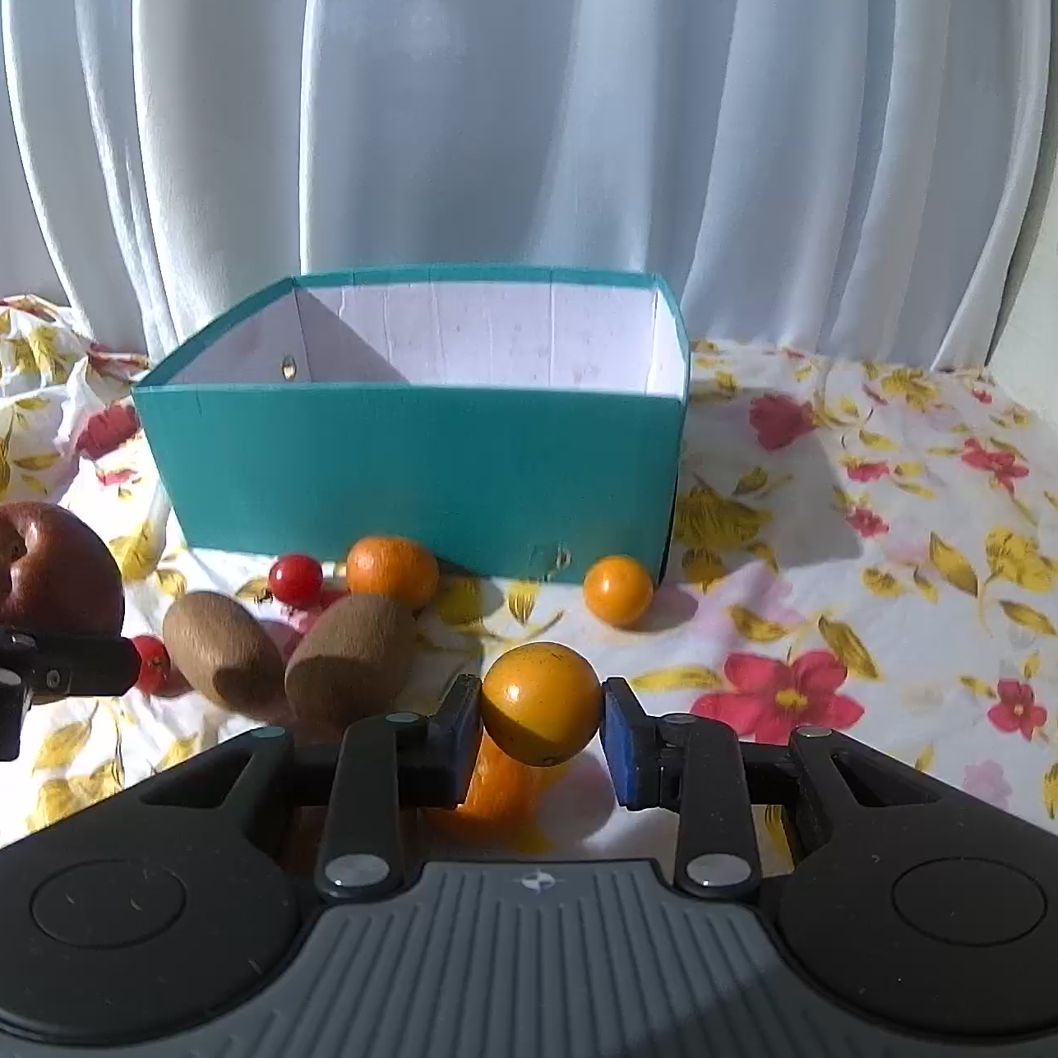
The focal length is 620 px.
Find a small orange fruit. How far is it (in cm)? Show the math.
Pixel: (617, 592)
Endpoints: (585, 574), (649, 606)
Size in pixels = sqrt((649 - 585)**2 + (606 - 574)**2) = 72 px
Actual size ~ 3.3 cm
Depth = focal length * actual size / size in pixels = 620 * 3.3 / 72 = 28.4 cm
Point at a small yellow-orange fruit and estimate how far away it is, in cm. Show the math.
Pixel: (541, 703)
Endpoints: (541, 642), (541, 767)
Size in pixels = 767 - 642 = 125 px
Actual size ~ 2.6 cm
Depth = focal length * actual size / size in pixels = 620 * 2.6 / 125 = 12.9 cm
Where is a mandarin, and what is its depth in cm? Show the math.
Pixel: (393, 571)
Endpoints: (347, 556), (438, 583)
Size in pixels = sqrt((438 - 347)**2 + (583 - 556)**2) = 95 px
Actual size ~ 4.5 cm
Depth = focal length * actual size / size in pixels = 620 * 4.5 / 95 = 29.4 cm
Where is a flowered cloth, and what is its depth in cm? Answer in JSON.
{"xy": [901, 615], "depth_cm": 29.1}
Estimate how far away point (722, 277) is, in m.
0.512
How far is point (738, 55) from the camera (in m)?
0.366
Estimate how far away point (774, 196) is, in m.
0.451
